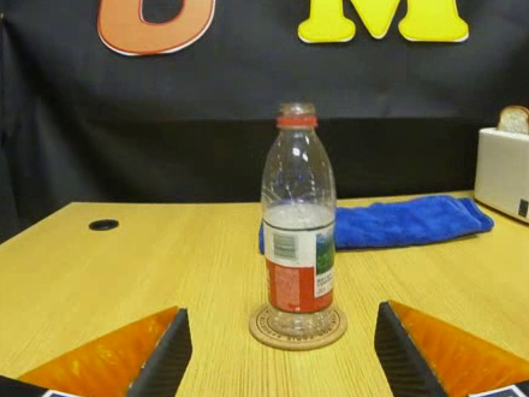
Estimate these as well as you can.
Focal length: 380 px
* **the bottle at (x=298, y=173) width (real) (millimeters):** 52
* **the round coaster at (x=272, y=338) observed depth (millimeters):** 289
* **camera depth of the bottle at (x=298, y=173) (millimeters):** 262
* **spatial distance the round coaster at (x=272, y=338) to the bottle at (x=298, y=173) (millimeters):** 167
